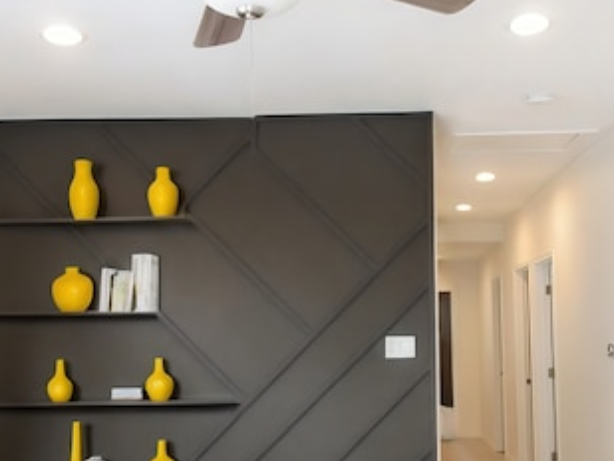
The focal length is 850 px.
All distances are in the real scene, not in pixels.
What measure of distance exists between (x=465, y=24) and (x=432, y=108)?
1.23 metres

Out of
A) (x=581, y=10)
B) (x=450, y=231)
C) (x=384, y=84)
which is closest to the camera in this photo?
(x=581, y=10)

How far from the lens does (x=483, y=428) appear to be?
11.5 m

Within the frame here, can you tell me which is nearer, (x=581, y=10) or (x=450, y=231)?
(x=581, y=10)

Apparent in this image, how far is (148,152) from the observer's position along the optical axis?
4.82 m

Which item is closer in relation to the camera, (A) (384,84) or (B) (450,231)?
(A) (384,84)

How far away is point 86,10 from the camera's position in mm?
3293

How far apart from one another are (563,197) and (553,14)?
3468mm

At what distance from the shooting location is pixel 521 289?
8613 mm

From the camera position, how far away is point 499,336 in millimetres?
10185

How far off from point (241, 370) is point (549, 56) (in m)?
2.26

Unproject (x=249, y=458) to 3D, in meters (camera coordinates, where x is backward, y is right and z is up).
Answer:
(-4.54, -0.31, -1.24)

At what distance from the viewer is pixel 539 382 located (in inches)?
305

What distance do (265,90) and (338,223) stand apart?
85cm

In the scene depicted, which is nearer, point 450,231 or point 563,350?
point 563,350

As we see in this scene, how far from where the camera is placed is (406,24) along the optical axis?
343cm

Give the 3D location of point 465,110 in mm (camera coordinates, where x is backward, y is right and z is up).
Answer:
(-4687, 874, 653)

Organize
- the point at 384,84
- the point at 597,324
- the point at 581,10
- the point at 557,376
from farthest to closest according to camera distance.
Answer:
the point at 557,376 > the point at 597,324 > the point at 384,84 > the point at 581,10

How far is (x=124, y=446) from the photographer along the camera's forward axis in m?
4.62

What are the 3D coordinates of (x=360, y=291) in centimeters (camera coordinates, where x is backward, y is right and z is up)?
(-464, 30, -34)

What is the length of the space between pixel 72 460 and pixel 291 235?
1.70 m

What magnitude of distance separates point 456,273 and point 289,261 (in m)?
7.75

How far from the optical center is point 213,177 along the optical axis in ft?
15.7
